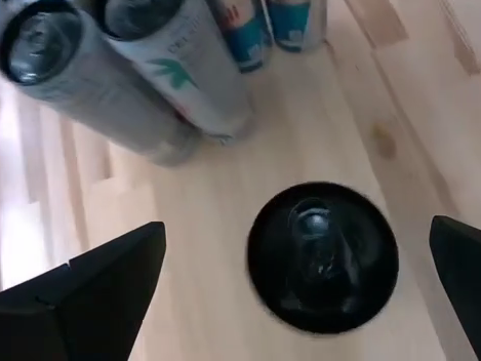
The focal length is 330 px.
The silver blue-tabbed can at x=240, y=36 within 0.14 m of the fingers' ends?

No

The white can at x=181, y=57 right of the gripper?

No

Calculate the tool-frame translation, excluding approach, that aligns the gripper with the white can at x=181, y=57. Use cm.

Left by 5.4 cm / up by 5.6 cm

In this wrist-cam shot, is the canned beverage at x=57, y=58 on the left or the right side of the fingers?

Left

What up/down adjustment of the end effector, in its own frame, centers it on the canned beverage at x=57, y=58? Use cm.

Up by 5.6 cm

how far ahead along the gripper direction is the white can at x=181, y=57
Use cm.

9.7 cm

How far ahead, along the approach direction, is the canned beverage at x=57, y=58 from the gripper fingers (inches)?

3.4 in

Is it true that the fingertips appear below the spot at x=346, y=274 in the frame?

No

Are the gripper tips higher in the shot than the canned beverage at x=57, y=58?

No

